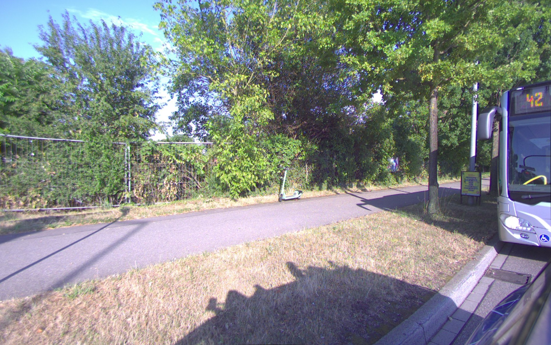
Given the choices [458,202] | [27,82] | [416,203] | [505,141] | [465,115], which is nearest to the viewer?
[505,141]

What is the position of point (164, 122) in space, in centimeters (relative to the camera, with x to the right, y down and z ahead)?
(-337, -142, 893)

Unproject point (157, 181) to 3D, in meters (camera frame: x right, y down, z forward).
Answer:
(-3.88, 0.40, 9.65)

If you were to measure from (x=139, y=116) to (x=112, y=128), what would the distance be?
3.89 ft

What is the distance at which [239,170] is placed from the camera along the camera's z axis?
891 cm

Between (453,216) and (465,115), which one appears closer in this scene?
(453,216)

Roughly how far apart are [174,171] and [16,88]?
4.39 metres

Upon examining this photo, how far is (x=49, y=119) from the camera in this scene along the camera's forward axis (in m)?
7.99

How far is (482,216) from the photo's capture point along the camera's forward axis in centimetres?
777

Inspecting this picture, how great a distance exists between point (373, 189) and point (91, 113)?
12.3m

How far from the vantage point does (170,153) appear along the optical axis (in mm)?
8878

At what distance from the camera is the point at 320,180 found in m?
12.5

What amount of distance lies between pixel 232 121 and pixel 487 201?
34.2ft

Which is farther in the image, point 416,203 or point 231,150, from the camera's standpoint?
point 416,203

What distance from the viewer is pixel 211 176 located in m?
9.56

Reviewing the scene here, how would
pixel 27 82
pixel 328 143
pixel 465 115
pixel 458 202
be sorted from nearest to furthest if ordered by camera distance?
pixel 27 82 < pixel 458 202 < pixel 328 143 < pixel 465 115

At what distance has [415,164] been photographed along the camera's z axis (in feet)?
67.0

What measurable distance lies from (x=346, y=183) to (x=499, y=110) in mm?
9250

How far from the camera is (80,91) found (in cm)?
813

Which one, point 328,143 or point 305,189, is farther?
point 328,143

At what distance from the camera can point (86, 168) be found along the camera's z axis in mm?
7852

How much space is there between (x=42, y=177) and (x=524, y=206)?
10.5 metres

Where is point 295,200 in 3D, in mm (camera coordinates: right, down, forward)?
(827, 1027, 9825)
